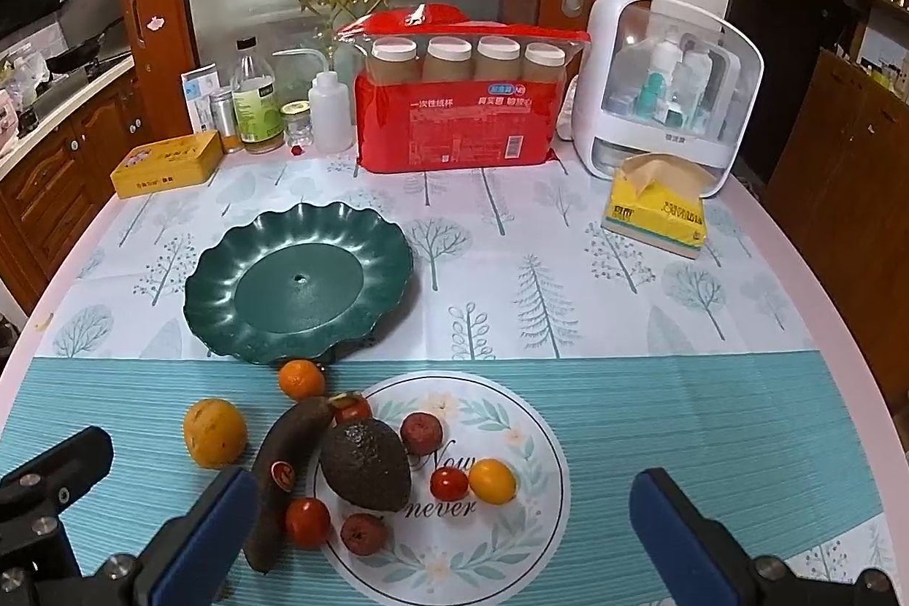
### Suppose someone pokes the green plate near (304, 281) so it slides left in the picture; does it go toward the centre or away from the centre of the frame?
away from the centre

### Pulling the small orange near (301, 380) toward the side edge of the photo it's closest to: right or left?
left

